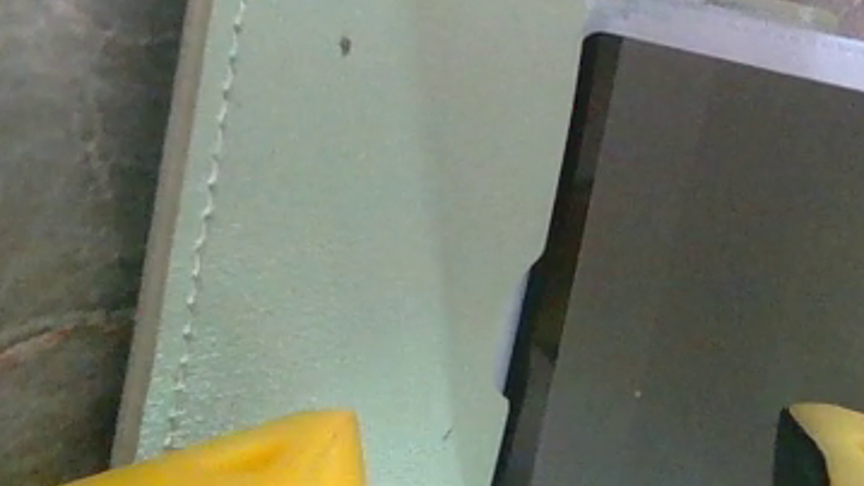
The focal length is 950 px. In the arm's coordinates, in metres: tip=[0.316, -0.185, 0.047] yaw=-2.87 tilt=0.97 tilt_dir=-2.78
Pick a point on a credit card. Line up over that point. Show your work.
Credit card: at (785, 246)
Where the gripper would land: (376, 363)
Offset right in the picture ≈ 0.044 m
Offset up in the picture ≈ 0.003 m
Picture right, in the arm's axes = (cos(yaw), sin(yaw)) = (cos(-2.87), sin(-2.87)) = (-0.963, -0.268)
Picture up, in the arm's axes = (-sin(yaw), cos(yaw)) = (0.268, -0.963)
Move = offset right · picture right + offset up · picture up = 0.044 · (-0.963, -0.268) + 0.003 · (0.268, -0.963) = (-0.042, -0.015) m
Target = tip + move = (0.316, -0.185) + (-0.042, -0.015) = (0.274, -0.200) m
Length of the move = √((-0.042)² + (-0.015)²) = 0.045 m
Already lined up (within 0.02 m)? 0.045 ≥ 0.02, so no
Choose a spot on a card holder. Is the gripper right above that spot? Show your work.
Card holder: at (376, 150)
Where the gripper would land: (376, 363)
Offset right in the picture ≈ 0.003 m
Offset up in the picture ≈ 0.026 m
Picture right, in the arm's axes = (cos(yaw), sin(yaw)) = (cos(-2.87), sin(-2.87)) = (-0.963, -0.268)
Picture up, in the arm's axes = (-sin(yaw), cos(yaw)) = (0.268, -0.963)
Move = offset right · picture right + offset up · picture up = 0.003 · (-0.963, -0.268) + 0.026 · (0.268, -0.963) = (0.004, -0.026) m
Target = tip + move = (0.316, -0.185) + (0.004, -0.026) = (0.320, -0.211) m
Length of the move = √(0.004² + (-0.026)²) = 0.026 m
Lined up (within 0.02 m)? 0.026 ≥ 0.02, so no
